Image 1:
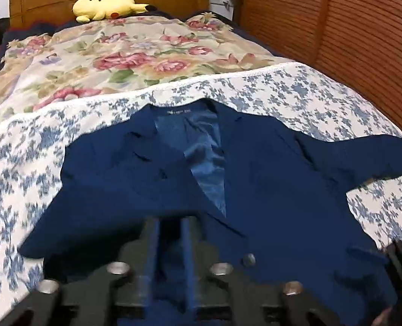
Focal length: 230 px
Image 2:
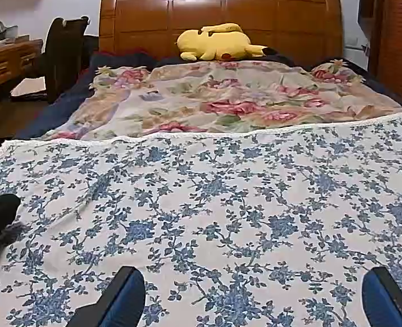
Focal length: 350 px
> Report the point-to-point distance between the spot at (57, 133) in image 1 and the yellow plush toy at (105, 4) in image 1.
roughly 1155 millimetres
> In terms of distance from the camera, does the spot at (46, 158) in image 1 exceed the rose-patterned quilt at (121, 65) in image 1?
no
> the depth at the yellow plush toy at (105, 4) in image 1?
roughly 1064 millimetres
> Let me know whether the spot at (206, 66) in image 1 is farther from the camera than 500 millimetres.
yes
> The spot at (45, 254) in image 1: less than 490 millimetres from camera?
yes
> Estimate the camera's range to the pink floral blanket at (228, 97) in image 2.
roughly 1302 millimetres
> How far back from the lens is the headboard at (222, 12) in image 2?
roughly 1882 millimetres
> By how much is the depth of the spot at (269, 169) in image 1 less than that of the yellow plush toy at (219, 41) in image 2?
1382 millimetres
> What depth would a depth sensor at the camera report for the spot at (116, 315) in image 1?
roughly 58 millimetres
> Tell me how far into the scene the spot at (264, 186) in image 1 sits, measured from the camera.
roughly 352 millimetres
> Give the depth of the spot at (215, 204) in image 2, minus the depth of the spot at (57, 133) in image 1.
200 millimetres
